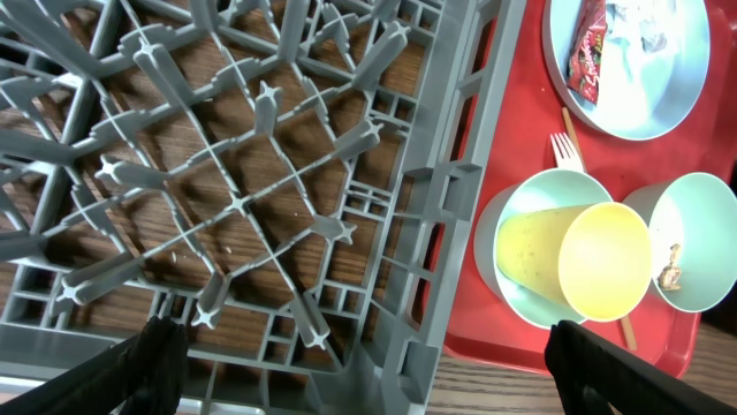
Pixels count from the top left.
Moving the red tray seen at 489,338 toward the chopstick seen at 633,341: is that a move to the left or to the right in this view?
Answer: Right.
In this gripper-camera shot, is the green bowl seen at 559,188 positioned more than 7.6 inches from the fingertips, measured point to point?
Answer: Yes.
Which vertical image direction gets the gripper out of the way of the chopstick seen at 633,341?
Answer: Up.
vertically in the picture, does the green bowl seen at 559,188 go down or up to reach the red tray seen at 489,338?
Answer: Down.
